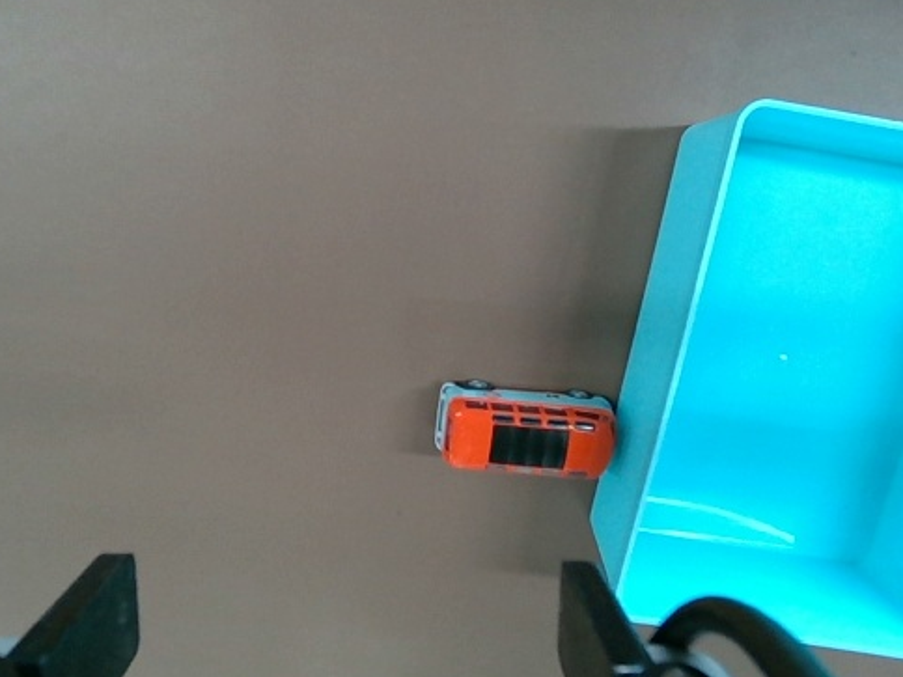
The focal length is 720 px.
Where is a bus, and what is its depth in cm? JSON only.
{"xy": [528, 431], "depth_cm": 47.3}
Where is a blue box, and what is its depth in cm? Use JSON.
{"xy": [810, 401], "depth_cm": 52.6}
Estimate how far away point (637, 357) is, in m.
0.498
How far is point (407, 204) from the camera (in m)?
0.491
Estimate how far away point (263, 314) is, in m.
0.507
